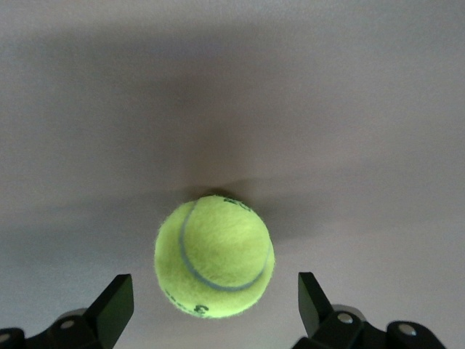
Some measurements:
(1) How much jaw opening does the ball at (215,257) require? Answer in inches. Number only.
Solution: 2.3
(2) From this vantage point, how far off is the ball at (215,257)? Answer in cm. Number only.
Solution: 12.6
